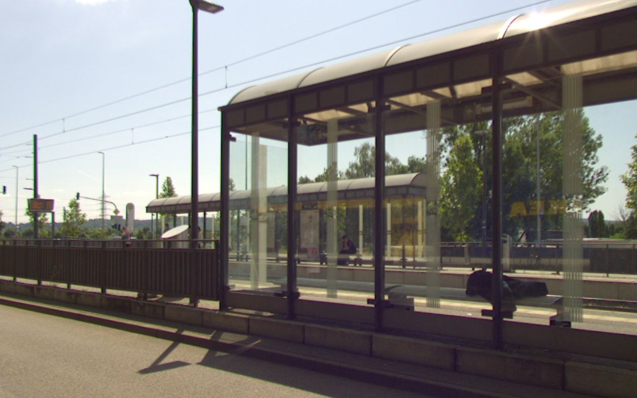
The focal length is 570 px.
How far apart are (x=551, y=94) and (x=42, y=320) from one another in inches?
347

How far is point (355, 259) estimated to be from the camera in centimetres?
2178

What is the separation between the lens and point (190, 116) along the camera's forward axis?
28.5ft

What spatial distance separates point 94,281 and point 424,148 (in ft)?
23.8

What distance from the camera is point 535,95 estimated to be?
6913 millimetres

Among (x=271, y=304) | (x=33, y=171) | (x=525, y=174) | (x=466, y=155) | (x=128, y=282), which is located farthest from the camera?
(x=525, y=174)

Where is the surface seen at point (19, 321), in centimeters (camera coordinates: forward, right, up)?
(975, -515, -207)

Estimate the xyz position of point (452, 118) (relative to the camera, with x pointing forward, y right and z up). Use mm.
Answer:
(7668, 1818, 1053)

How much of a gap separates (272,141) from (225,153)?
2.99ft

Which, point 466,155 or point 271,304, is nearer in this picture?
point 271,304

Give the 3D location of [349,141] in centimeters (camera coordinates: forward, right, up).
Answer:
(881, 48, 86)

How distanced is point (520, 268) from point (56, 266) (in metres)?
13.4

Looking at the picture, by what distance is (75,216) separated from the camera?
264 ft

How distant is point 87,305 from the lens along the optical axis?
1016 centimetres

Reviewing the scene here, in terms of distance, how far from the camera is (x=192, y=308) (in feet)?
27.3

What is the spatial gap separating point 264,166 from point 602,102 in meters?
4.28

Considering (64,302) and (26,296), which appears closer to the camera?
(64,302)

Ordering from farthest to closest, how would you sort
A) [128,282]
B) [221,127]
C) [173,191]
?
1. [173,191]
2. [128,282]
3. [221,127]

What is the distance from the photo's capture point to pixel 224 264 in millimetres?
7911

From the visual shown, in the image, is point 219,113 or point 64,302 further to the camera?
point 64,302

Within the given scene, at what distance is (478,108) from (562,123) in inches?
95.0

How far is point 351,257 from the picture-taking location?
2185 cm

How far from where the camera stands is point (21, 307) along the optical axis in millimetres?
10998
